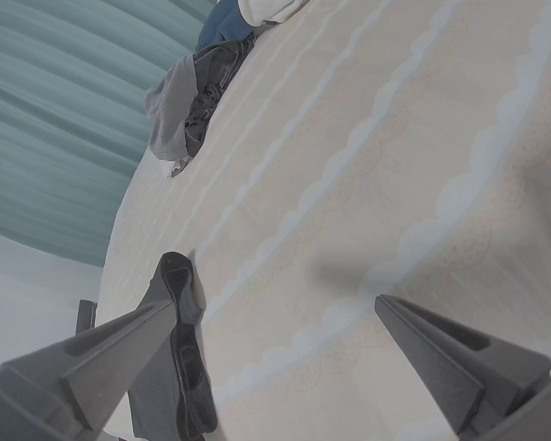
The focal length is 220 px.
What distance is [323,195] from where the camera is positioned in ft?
0.493

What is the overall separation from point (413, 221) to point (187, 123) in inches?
15.68

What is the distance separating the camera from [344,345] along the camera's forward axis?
0.111 meters

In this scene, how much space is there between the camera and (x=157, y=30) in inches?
38.60

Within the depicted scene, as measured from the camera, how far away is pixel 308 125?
17.9 cm

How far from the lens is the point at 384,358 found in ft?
0.311

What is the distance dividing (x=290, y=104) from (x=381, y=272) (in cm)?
18.1

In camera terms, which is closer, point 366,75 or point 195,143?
point 366,75

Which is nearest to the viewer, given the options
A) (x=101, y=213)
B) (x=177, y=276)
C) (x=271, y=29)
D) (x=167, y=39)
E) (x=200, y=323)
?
(x=200, y=323)

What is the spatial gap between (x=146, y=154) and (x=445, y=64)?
1.369 metres

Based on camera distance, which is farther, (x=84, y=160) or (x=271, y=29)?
(x=84, y=160)

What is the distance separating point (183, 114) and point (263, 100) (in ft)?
0.646

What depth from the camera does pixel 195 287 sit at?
0.817 ft

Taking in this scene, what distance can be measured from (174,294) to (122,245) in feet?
2.441

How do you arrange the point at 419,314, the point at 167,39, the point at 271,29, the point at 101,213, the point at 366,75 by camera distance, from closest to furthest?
the point at 419,314, the point at 366,75, the point at 271,29, the point at 167,39, the point at 101,213

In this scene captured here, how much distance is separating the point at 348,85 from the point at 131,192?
1.279 m

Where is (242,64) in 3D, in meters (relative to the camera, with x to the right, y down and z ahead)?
(-0.066, -0.308, 0.371)

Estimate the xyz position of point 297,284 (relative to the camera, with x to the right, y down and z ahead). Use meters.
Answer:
(0.014, 0.043, 0.147)

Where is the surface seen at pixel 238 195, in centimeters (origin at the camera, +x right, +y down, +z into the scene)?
(-4.0, -2.7, 23.4)

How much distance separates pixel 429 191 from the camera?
99 millimetres

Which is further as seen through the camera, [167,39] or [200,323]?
[167,39]

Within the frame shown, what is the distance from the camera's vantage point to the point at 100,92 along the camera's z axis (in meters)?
1.107

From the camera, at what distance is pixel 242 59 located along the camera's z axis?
1.213ft
